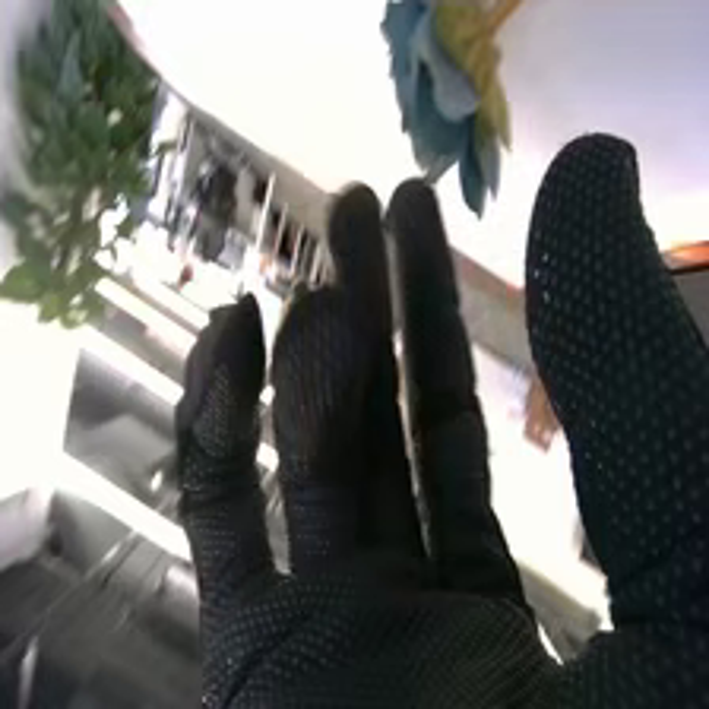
Could you tell me how far apart the spot at (99, 257) and the spot at (128, 131) really are, in m? Number only.
Answer: 0.58
Estimate depth: the spot at (99, 257). Give it in m. Number only.
Answer: 2.63
depth of the spot at (128, 131)
Give it in m. Number only.
Answer: 2.49
Give me the range from the camera to the spot at (71, 292). Give it in m. Number only.
Answer: 2.61
